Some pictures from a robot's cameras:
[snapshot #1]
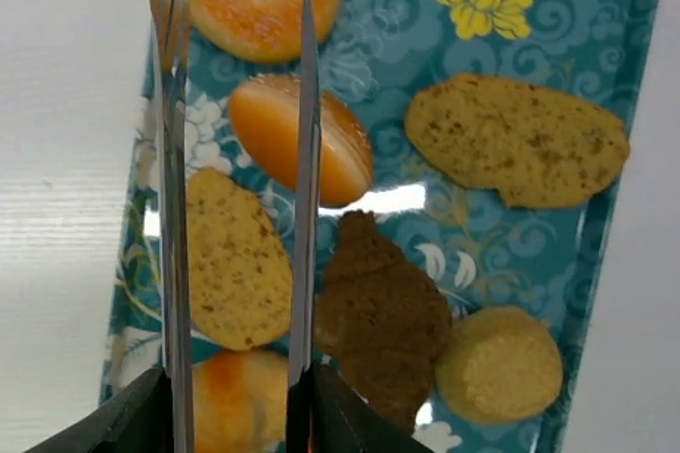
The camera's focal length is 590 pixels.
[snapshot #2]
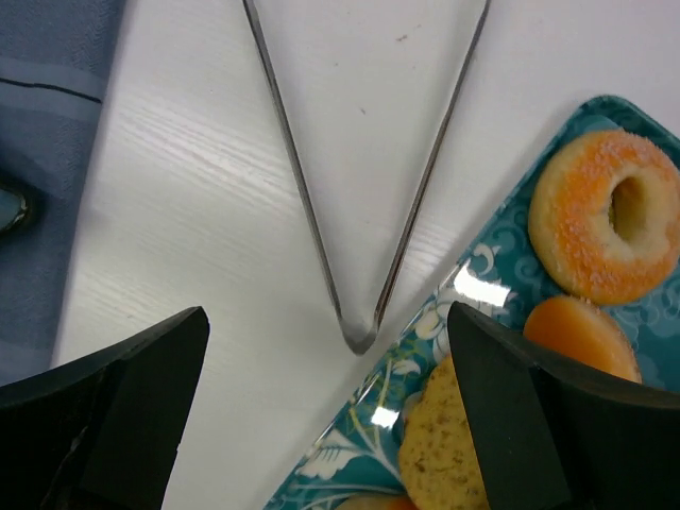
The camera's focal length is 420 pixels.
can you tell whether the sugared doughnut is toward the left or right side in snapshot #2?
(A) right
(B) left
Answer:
A
